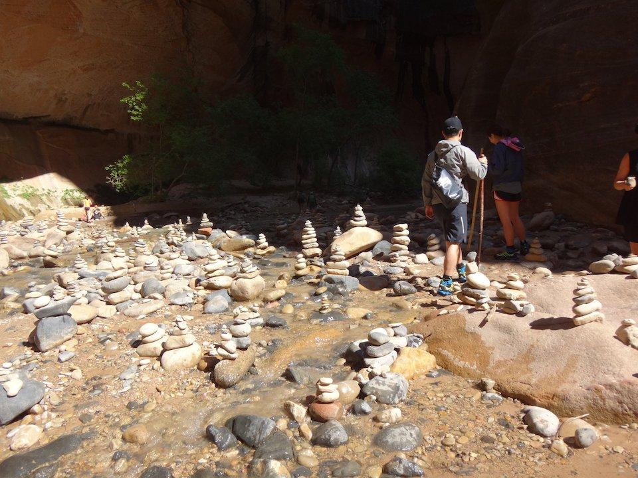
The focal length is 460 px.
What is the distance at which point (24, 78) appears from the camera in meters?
14.1

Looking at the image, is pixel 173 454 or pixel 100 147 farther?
pixel 100 147

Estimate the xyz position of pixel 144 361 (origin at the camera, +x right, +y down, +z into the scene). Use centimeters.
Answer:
(-151, 106, 394)

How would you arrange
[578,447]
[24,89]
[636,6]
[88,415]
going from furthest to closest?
[24,89] → [636,6] → [88,415] → [578,447]

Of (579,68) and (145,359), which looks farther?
(579,68)

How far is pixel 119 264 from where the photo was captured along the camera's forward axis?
6410 millimetres

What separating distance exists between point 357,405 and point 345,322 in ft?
5.16

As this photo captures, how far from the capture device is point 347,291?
5.57 m

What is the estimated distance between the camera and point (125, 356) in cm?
413

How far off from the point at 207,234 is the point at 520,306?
7118 mm

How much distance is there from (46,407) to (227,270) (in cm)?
310

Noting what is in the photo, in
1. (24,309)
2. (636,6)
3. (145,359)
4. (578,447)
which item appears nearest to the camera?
(578,447)

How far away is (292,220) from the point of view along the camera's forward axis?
1125 centimetres

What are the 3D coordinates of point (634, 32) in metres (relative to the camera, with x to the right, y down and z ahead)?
(4.62, -3.02, 6.69)

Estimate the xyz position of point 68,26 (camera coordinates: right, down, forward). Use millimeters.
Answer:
(-7611, -6462, 13844)

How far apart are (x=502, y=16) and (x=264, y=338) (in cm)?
827

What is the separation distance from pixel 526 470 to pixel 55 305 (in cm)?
431

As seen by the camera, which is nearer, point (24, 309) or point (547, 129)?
point (24, 309)

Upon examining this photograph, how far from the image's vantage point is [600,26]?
6977 mm

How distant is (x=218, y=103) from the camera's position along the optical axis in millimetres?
13469

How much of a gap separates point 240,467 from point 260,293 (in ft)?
10.1

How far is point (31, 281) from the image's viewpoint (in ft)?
22.5

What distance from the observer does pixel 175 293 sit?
18.3 ft
